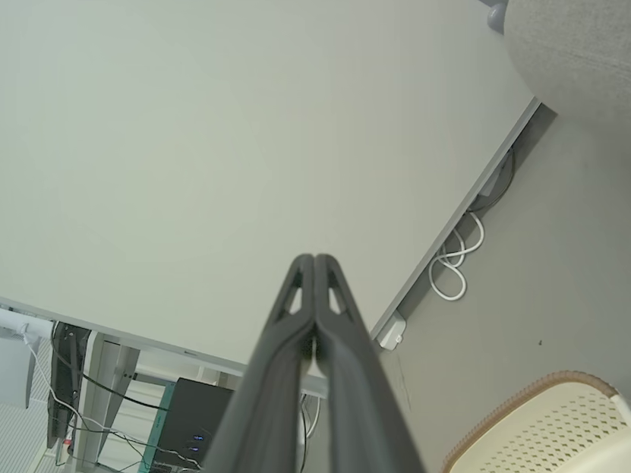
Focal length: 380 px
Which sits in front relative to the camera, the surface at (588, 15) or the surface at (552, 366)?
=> The surface at (588, 15).
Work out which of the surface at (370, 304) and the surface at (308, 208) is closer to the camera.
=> The surface at (308, 208).
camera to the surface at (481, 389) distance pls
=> 0.667 m.
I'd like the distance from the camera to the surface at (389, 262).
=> 0.858 m.
